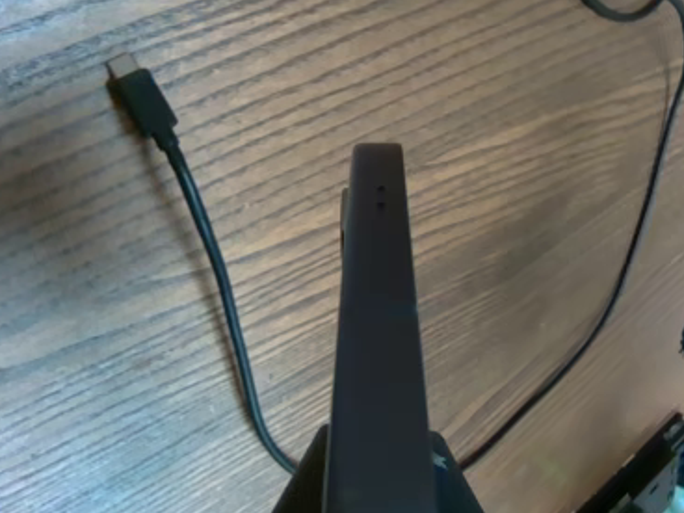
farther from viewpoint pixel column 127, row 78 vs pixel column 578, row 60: pixel column 578, row 60
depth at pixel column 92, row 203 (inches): 8.2
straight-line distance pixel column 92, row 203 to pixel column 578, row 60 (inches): 10.6
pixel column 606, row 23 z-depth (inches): 13.2
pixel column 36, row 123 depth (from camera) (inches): 7.5
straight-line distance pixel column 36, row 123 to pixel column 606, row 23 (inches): 11.9
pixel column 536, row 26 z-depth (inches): 11.9
